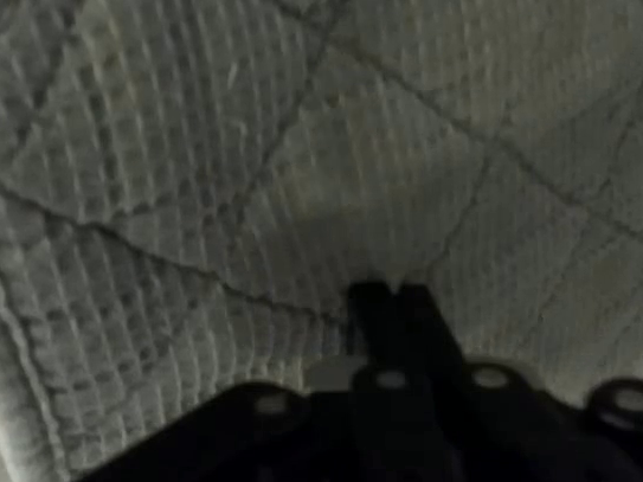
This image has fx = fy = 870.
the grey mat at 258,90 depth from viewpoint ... 14 centimeters
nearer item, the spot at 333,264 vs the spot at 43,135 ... the spot at 43,135
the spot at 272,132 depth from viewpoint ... 15 centimeters
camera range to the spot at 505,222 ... 18 centimeters
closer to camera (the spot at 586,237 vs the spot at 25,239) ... the spot at 25,239
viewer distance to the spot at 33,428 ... 15 centimeters
